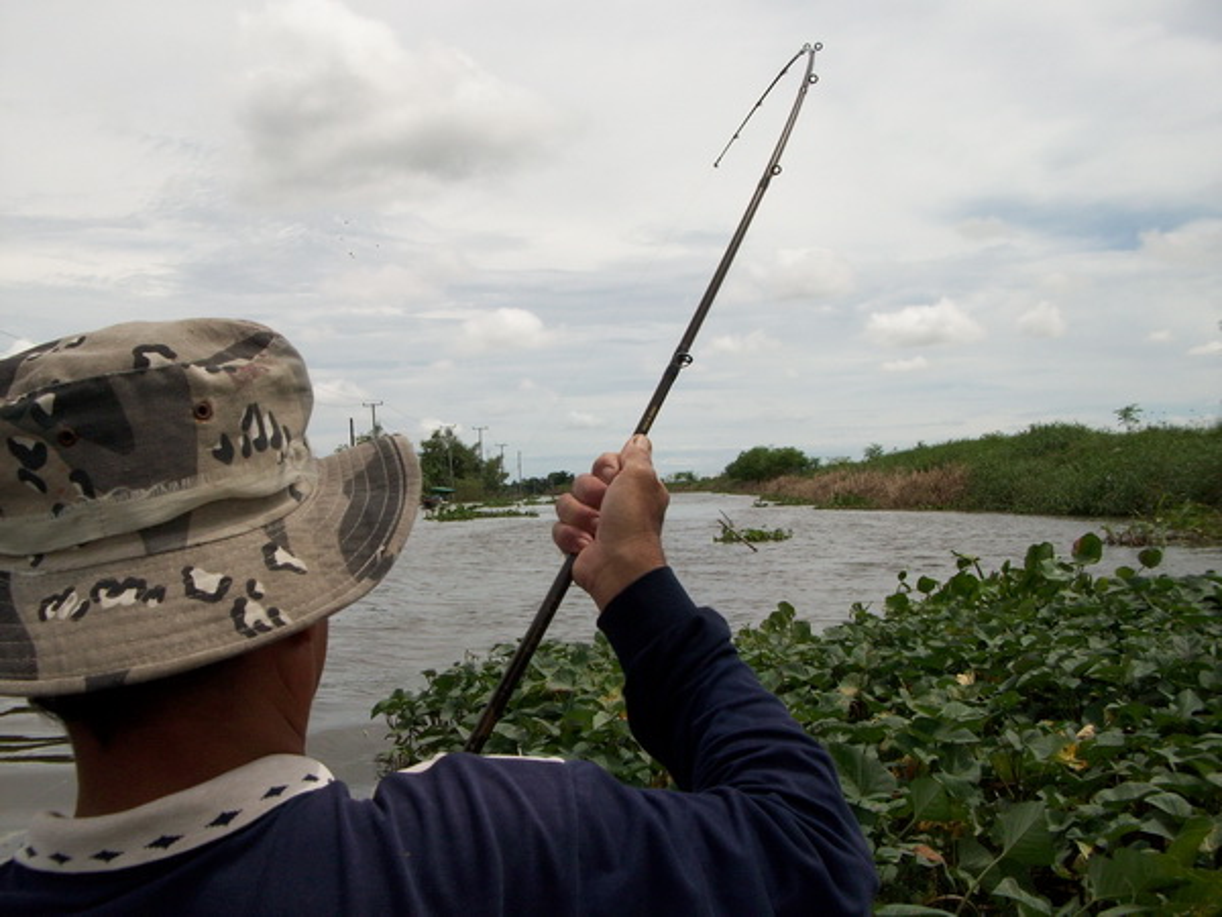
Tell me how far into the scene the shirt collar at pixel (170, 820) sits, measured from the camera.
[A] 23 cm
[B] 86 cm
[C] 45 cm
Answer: B
